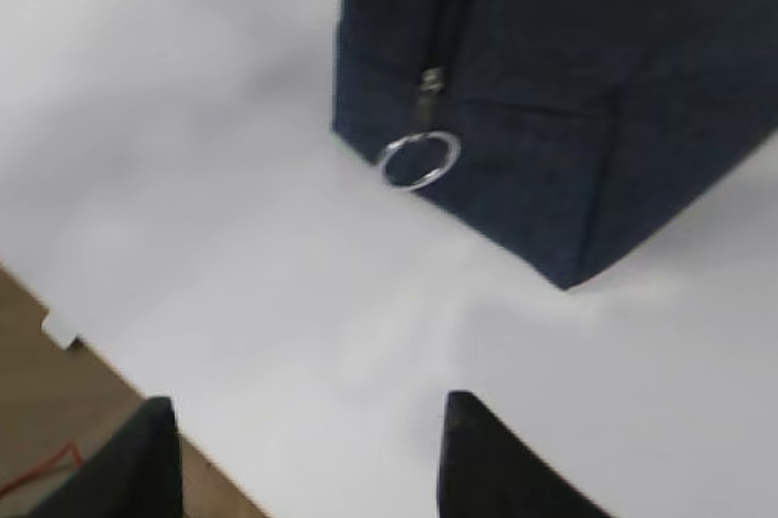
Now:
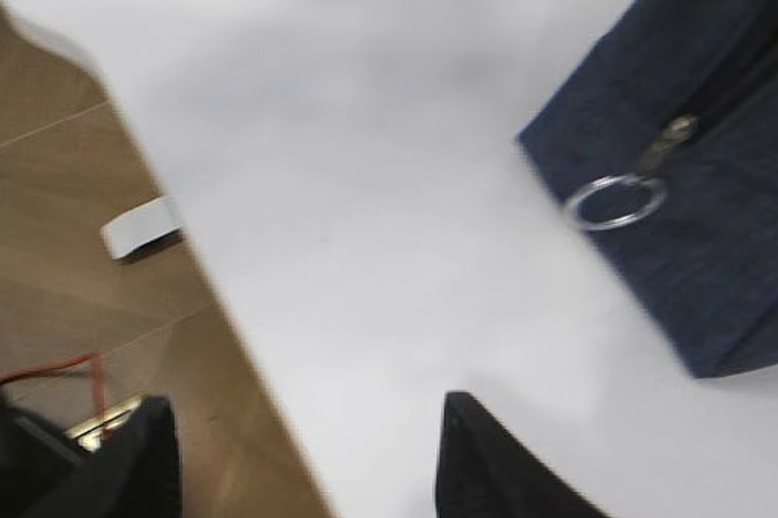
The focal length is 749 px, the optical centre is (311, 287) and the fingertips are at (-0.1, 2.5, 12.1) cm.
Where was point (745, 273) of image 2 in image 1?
[552, 186]
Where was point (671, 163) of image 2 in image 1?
[440, 112]
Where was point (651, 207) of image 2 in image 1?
[454, 154]
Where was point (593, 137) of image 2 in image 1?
[375, 108]
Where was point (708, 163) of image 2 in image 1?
[468, 102]
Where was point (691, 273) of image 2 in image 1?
[513, 201]
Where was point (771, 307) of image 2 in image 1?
[591, 206]
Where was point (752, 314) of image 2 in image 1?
[578, 218]
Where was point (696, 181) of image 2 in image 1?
[470, 121]
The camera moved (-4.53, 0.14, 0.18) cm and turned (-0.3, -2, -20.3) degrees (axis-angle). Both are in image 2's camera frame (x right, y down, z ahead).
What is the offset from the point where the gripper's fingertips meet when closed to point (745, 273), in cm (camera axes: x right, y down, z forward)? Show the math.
Same point in image 1: (552, 186)
Lens distortion: small
Without the rotation = (552, 186) rotated by (0.3, 2, 20.3) degrees = (602, 276)
Parallax in x = 602 - 745 = -143 px
Pixels from centre = 602 - 311 = 291 px
Depth = (focal length * move right - pixels from centre * move ahead) / parallax = (749 * (-4.53) - 291 * 0.18) / (-143) = (-3392.97 - 52.38) / (-143) = -3445.35 / (-143) = 24.1 cm
Right of the camera: about 13.8 cm
Down from the camera: about -0.5 cm
From the fingertips = (right, down, depth) - fingertips = (13.8, -0.5, 24.1) - (-0.1, 2.5, 12.1) = (13.9, -3.0, 12.0) cm
Would the fingertips close on that exact spot? no
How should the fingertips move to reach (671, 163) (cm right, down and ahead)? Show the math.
Same point in image 1: (440, 112)
Lens distortion: small
Without the rotation = (440, 112) rotated by (0.3, 2, 20.3) degrees = (521, 167)
Parallax in x = 521 - 671 = -150 px
Pixels from centre = 521 - 311 = 210 px
Depth = (focal length * move right - pixels from centre * move ahead) / parallax = (749 * (-4.53) - 210 * 0.18) / (-150) = (-3392.97 - 37.8) / (-150) = -3430.77 / (-150) = 22.9 cm
Right of the camera = (x - centre x) * depth / focal length = (671 - 311) * 22.9 / 749 = 11.0 cm
Down from the camera = (y - centre y) * depth / focal length = (163 - 287) * 22.9 / 749 = -3.8 cm
From the fingertips = (right, down, depth) - fingertips = (11.0, -3.8, 22.9) - (-0.1, 2.5, 12.1) = (11.1, -6.3, 10.8) cm
Would the fingertips close on that exact spot? no
